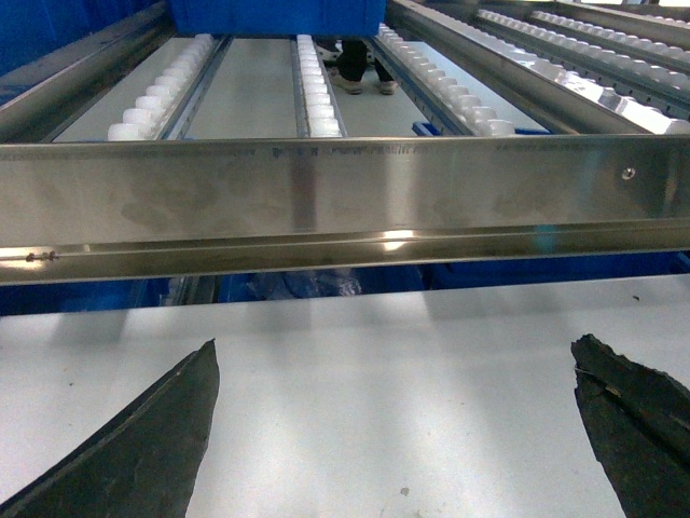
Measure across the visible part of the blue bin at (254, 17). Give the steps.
Actual size ~ 32.2 cm
Endpoints: (174, 17), (383, 17)
Apparent size = 383 - 174 = 209 px
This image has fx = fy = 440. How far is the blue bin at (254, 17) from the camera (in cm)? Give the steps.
Distance = focal length * actual size / apparent size = 440 * 32.2 / 209 = 67.8 cm
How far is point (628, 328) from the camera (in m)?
0.40
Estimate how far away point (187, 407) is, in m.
0.09
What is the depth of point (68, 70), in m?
0.38
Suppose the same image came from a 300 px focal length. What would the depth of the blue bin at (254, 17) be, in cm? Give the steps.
Distance = focal length * actual size / apparent size = 300 * 32.2 / 209 = 46.2 cm
